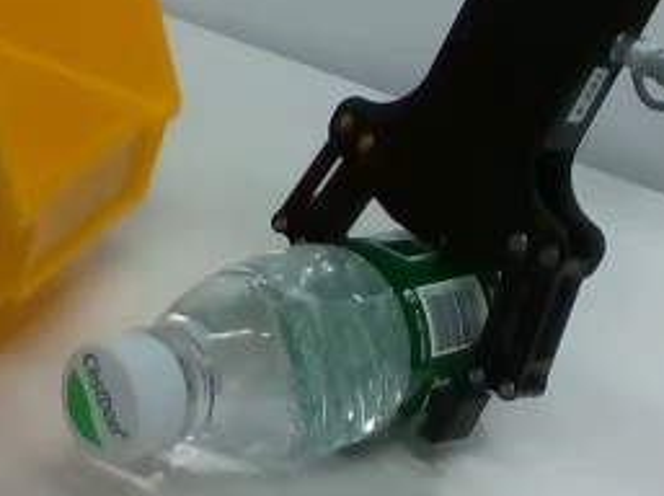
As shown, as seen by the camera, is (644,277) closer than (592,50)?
No

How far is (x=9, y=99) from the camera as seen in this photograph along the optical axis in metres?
0.543

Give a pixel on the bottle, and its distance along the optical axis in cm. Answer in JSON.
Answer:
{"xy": [293, 357], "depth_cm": 43.8}

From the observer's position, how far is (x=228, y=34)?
88.2cm

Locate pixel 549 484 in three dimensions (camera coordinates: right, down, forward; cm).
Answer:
(6.7, 7.4, 51.1)

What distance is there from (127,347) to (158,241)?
184mm

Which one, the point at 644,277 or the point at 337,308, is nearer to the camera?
the point at 337,308

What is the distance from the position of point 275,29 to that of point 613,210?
0.217 metres

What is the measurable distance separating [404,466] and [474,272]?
6.3 centimetres

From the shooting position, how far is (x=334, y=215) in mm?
491

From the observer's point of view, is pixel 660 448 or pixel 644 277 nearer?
pixel 660 448

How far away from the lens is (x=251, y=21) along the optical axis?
87.8 centimetres

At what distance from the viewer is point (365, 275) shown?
18.27 inches

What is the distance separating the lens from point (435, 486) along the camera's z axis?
48.7 cm

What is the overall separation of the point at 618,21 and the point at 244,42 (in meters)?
0.461

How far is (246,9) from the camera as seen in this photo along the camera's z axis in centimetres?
87.7

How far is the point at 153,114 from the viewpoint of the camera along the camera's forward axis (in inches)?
20.67

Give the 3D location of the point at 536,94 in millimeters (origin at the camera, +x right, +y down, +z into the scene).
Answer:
(57, -44, 453)
